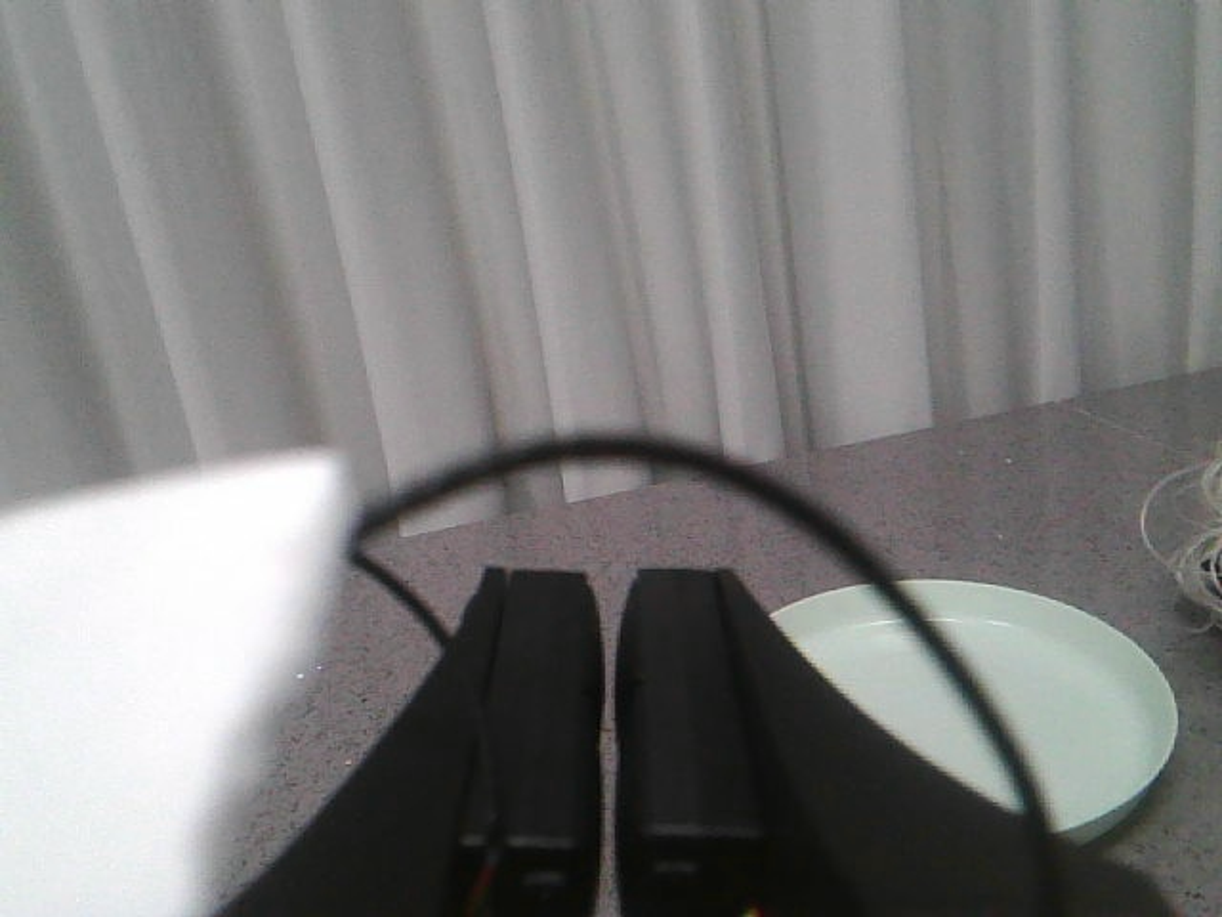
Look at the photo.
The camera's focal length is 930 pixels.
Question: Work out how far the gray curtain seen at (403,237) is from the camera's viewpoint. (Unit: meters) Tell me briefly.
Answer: I'd estimate 0.684 m.

